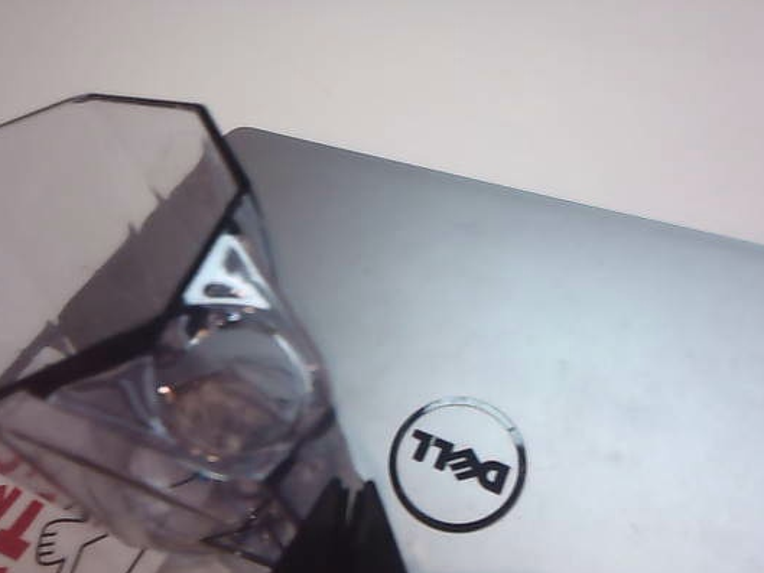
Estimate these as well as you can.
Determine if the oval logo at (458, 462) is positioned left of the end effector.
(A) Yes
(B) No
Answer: B
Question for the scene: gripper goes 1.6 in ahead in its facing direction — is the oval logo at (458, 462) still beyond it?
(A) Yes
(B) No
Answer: A
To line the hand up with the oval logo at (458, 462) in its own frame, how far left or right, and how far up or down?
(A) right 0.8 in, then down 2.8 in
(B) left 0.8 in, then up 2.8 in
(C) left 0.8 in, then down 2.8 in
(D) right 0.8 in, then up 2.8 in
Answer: A
